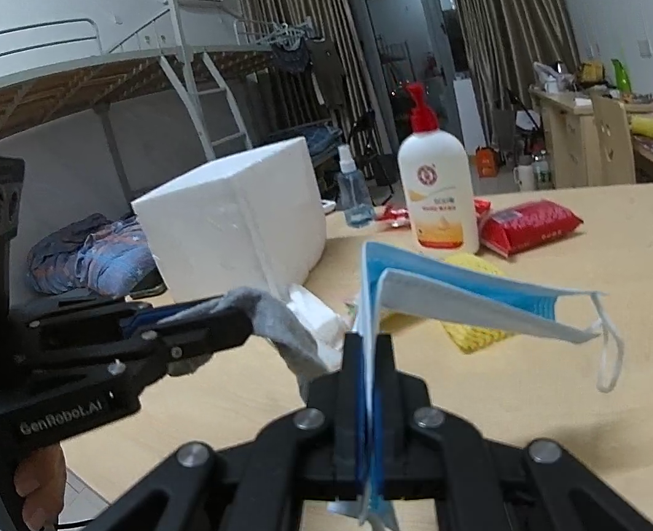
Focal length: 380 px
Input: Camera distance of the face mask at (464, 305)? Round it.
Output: 14 centimetres
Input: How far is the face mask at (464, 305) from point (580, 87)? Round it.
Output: 285 centimetres
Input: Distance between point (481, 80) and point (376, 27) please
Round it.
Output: 124 centimetres
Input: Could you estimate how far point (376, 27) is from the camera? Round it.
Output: 333 centimetres
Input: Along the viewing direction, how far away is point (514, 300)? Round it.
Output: 16 centimetres
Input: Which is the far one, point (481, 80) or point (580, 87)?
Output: Point (481, 80)
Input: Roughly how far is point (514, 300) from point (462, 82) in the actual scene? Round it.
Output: 374 centimetres
